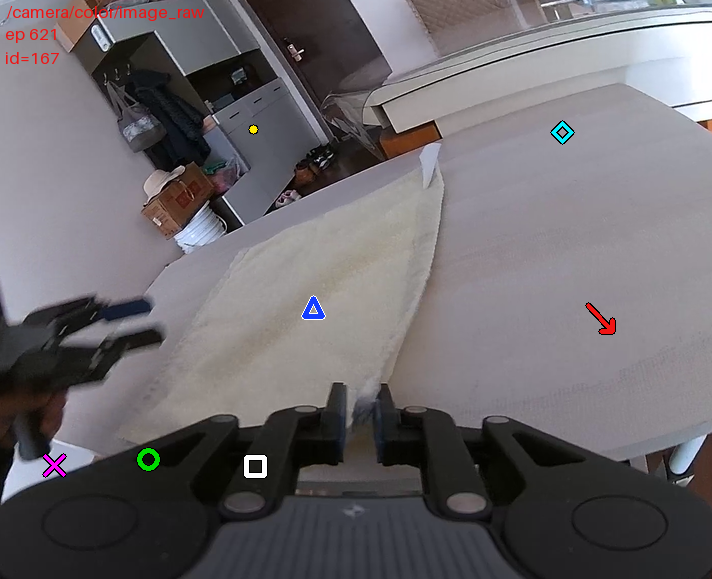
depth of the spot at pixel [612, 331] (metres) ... 0.134
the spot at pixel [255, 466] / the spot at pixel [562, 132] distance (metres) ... 0.351
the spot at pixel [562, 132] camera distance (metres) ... 0.286
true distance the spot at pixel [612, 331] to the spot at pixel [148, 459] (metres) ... 0.170
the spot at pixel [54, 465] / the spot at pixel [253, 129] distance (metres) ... 2.540
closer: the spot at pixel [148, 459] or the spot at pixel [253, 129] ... spot at pixel [148, 459]
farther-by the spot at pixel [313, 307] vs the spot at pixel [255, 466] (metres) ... 0.192
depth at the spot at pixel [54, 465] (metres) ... 1.222
